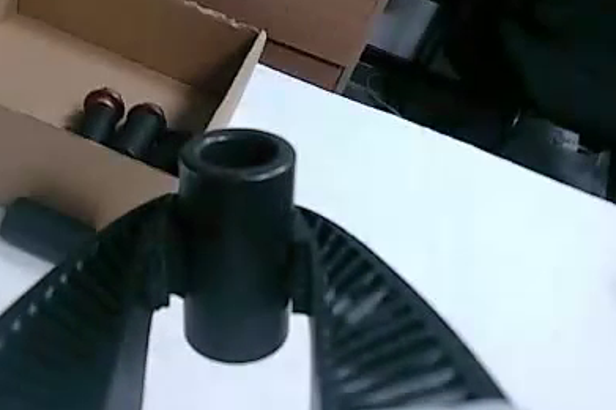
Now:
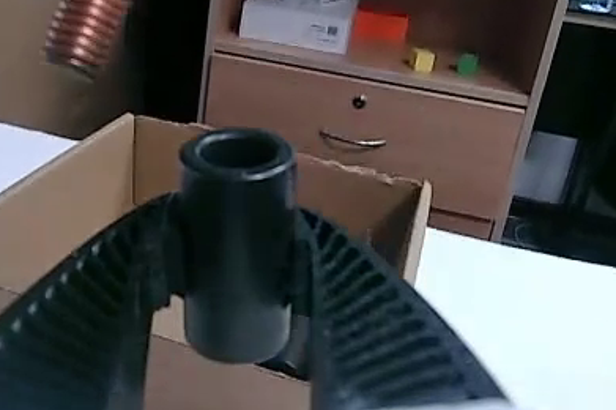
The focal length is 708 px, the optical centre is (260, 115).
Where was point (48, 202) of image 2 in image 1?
out of view
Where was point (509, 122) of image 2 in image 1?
out of view
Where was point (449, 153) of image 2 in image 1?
[318, 3]
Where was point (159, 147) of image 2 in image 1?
out of view
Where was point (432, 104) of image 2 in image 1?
out of view
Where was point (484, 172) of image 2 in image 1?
[345, 24]
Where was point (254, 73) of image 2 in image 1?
out of view
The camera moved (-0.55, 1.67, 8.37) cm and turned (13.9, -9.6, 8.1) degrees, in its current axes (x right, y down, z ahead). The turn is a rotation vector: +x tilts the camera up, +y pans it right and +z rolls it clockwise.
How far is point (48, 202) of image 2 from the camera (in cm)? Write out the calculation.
Same point in image 1: out of view, so can't triangulate
Estimated depth ≈ 33.7 cm
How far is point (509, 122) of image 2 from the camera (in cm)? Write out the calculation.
Same point in image 1: out of view, so can't triangulate
Estimated depth ≈ 125.4 cm
